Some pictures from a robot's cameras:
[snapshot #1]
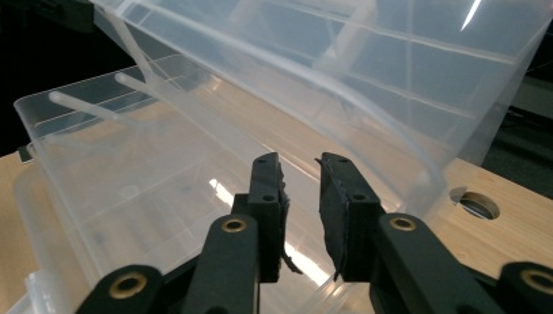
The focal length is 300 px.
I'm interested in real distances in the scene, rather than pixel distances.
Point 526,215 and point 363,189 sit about forty-four centimetres from each other.
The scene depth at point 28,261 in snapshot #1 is thirty-two centimetres.
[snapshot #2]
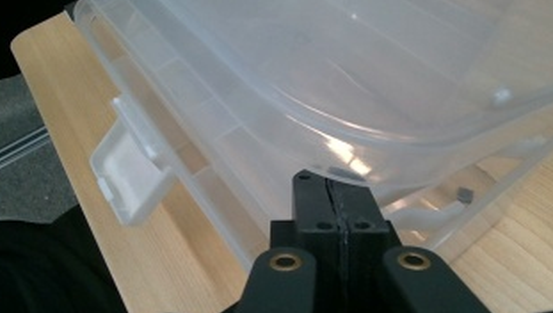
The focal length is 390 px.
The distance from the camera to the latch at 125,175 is twenty-five centimetres.
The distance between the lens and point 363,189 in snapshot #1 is eight centimetres.
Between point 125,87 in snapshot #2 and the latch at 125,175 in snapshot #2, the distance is six centimetres.
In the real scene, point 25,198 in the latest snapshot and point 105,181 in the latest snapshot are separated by one hundred thirteen centimetres, point to point.
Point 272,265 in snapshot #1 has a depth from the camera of eight centimetres.
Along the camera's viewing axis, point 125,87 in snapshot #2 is twenty-five centimetres out.
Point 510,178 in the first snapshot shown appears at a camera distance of one hundred thirty-eight centimetres.
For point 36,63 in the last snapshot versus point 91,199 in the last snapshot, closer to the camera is point 91,199 in the last snapshot.
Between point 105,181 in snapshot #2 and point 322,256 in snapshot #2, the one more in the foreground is point 322,256 in snapshot #2.
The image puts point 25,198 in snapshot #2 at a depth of one hundred seventeen centimetres.
